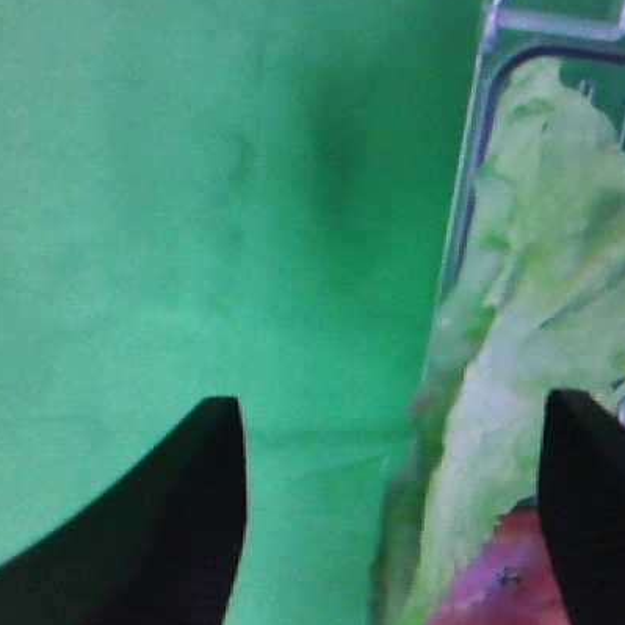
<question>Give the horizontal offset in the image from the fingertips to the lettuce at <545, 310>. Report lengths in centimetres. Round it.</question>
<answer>Right 3 centimetres</answer>
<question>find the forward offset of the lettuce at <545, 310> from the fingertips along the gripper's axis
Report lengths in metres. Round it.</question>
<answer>0.05 metres</answer>
